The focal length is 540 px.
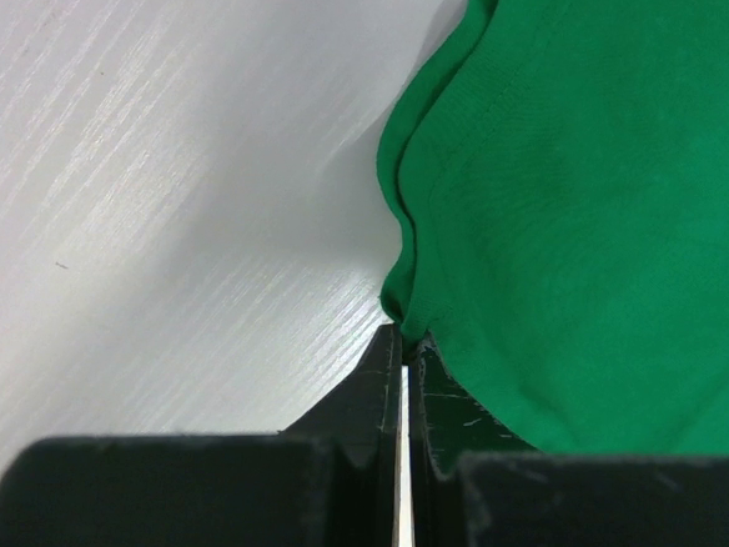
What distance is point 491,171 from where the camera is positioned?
0.537ft

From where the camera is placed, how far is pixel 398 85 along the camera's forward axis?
6.18 inches

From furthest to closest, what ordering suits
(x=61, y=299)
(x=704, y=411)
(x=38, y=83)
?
(x=704, y=411) > (x=61, y=299) > (x=38, y=83)

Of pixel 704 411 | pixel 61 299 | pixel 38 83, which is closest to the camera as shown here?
pixel 38 83

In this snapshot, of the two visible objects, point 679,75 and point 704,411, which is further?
point 704,411

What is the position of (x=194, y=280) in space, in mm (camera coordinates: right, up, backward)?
(-52, -2, -169)

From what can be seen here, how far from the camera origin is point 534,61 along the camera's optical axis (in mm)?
155

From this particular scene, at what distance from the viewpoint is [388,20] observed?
15.0cm

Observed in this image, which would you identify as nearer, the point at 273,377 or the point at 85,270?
the point at 85,270

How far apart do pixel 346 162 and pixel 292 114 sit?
0.021 m

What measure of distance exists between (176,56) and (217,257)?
5.7cm

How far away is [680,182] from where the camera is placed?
6.80 inches

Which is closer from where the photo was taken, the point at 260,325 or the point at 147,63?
the point at 147,63

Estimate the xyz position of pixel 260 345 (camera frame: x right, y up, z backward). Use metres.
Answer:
(-0.034, -0.024, -0.180)

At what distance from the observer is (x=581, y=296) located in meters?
0.181

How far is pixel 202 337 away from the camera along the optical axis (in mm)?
177

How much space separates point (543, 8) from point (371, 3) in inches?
1.94

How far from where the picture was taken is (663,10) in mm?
154

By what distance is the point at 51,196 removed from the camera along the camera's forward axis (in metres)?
0.155

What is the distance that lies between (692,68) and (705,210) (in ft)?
0.158

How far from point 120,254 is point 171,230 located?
16 mm

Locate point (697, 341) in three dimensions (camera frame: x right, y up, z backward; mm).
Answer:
(126, -26, -194)
